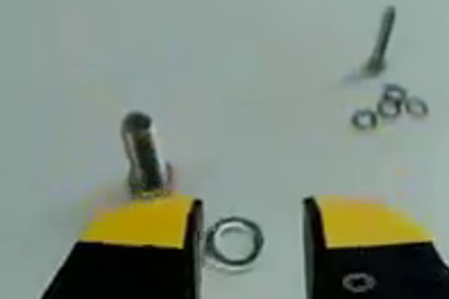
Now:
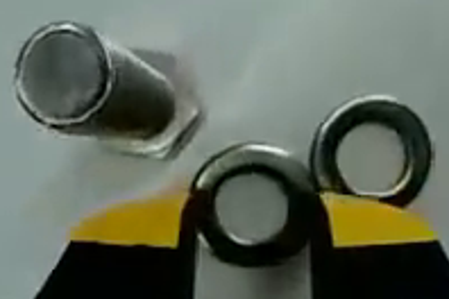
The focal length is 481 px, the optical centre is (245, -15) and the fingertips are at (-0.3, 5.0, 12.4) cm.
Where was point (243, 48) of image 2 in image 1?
[202, 177]
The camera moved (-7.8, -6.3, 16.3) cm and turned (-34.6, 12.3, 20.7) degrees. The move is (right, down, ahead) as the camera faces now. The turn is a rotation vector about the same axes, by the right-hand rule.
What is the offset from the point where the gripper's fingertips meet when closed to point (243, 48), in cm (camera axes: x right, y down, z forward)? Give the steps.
Match in image 1: (202, 177)
Lens distortion: too large to triangulate
Estimated depth ≈ 14.0 cm
Right of the camera = (x − centre x) × depth / focal length = (243 − 245) × 14.0 / 481 = -0.1 cm
Down from the camera = (y − centre y) × depth / focal length = (48 − (-15)) × 14.0 / 481 = 1.8 cm
From the fingertips = (right, down, depth) − fingertips = (-0.1, 1.8, 14.0) − (-0.3, 5.0, 12.4) = (0.2, -3.2, 1.6) cm
Between the fingers? no
